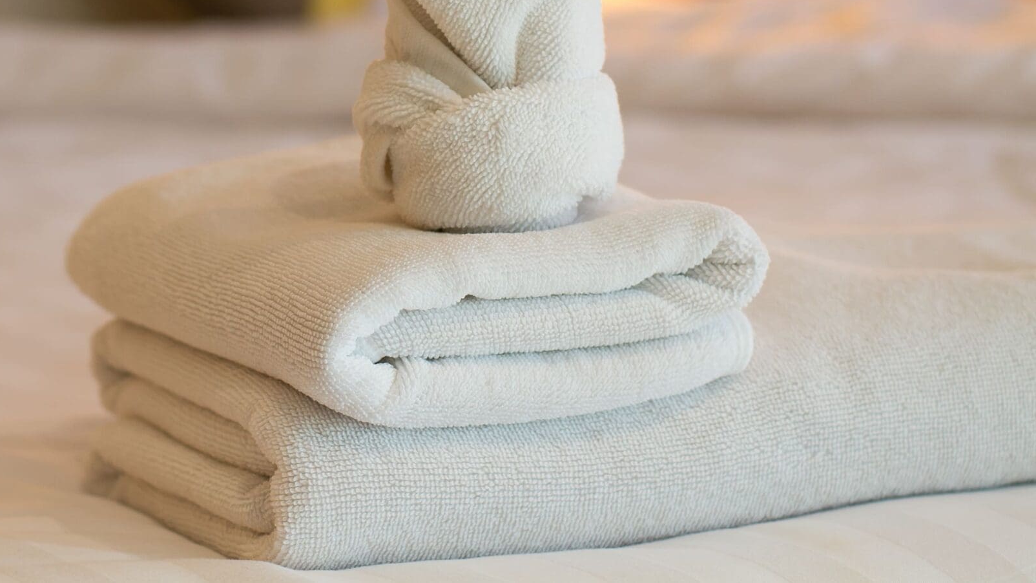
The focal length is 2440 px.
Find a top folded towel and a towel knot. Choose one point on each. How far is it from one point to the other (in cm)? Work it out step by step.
Top folded towel: at (425, 291), depth ≈ 77.4 cm
Towel knot: at (486, 148), depth ≈ 80.4 cm
Difference across the image ≈ 4.9 cm
Depth difference = 80.4 - 77.4 = 3.0 cm
Straight-line distance = √(difference across the image² + depth difference²) = √(4.9² + 3.0²) = 5.7 cm
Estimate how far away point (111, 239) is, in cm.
89.1
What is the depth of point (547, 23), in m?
0.83
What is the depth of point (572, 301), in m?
0.80
